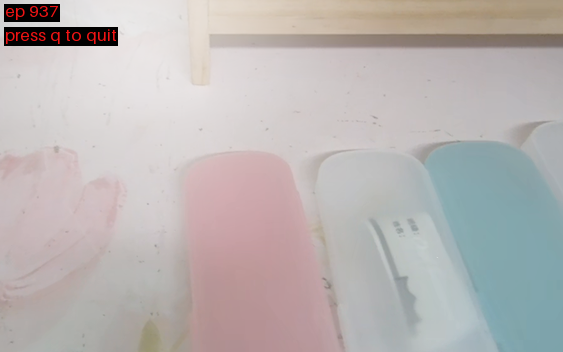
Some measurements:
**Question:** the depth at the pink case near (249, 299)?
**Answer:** 9.9 in

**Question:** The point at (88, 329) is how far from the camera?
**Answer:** 9.3 in

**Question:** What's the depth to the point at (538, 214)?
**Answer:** 11.7 in

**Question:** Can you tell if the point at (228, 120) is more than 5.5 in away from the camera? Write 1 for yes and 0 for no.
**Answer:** 1

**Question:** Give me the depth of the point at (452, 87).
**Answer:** 14.7 in

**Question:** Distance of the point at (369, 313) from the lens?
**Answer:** 10.5 in

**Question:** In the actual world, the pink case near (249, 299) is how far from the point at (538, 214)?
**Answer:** 7.5 in

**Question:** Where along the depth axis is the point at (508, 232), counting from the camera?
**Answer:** 11.4 in

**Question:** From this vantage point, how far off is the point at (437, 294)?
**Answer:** 10.5 in

